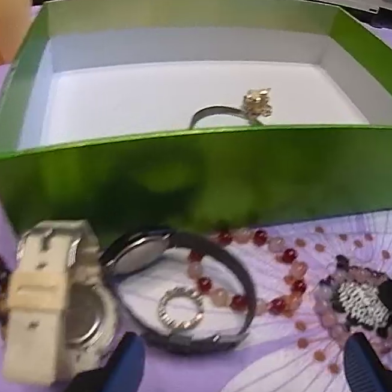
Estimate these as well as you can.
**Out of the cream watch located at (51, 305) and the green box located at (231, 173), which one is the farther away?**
My answer is the green box.

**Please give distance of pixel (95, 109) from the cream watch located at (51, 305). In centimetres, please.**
Roughly 19.6 centimetres in a straight line.

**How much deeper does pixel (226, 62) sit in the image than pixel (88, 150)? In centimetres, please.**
20.2 centimetres more distance.

